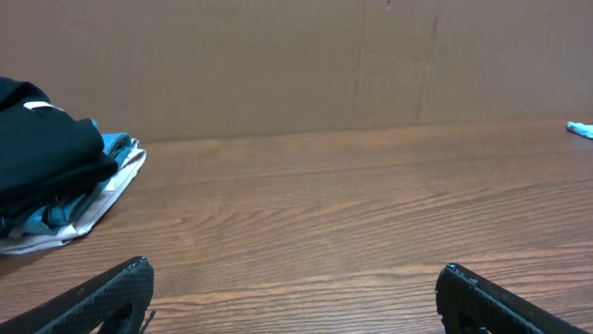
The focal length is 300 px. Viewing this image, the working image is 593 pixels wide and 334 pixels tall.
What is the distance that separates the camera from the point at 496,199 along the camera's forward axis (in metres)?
0.420

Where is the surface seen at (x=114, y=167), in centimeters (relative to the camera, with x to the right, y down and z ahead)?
(-22.1, -0.1, 36.0)

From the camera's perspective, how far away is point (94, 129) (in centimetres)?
33.3

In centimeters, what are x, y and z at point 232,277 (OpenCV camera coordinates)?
(-6.6, 11.1, 30.4)

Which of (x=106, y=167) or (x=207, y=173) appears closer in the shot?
(x=106, y=167)

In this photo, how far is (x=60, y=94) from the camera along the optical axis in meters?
0.531

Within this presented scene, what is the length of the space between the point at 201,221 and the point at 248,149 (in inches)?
8.18

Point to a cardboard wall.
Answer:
[296,65]

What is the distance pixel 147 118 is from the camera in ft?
1.878

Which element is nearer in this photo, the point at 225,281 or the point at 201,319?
the point at 201,319

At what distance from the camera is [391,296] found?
11.24 inches

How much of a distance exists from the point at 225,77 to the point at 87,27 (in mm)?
229

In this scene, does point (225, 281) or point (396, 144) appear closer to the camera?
point (225, 281)

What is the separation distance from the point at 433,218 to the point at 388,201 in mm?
60

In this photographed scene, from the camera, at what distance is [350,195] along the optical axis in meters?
0.433

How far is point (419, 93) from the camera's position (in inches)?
24.46

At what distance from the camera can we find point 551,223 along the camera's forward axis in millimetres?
376

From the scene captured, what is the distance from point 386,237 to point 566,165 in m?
0.387

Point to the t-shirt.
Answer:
[581, 129]
